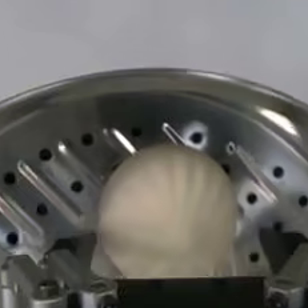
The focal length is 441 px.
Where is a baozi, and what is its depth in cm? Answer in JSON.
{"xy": [168, 212], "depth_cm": 20.7}
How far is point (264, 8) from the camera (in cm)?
41.0
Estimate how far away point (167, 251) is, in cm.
20.6
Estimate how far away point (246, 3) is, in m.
0.407
